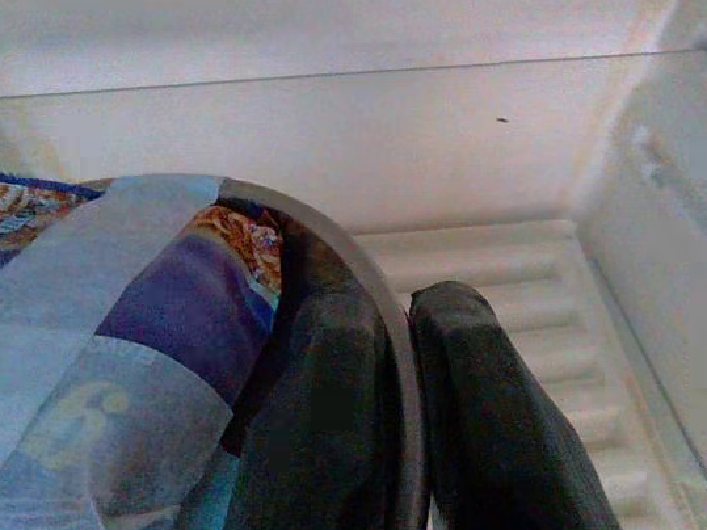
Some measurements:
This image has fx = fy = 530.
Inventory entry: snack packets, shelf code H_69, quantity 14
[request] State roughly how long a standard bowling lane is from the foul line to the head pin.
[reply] It is about 18.3 metres, or 60 feet, long.
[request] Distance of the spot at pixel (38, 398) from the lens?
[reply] about 80 mm
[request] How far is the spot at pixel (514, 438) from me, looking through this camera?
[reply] about 60 mm
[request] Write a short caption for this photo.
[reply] Gripper at the rim of a round container
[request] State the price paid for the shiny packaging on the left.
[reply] Can't tell from the photo
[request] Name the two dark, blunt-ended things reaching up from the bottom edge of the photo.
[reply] They are the fingers of a gripper.
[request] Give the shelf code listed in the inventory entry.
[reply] H_69
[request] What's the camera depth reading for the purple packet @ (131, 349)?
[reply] about 89 mm
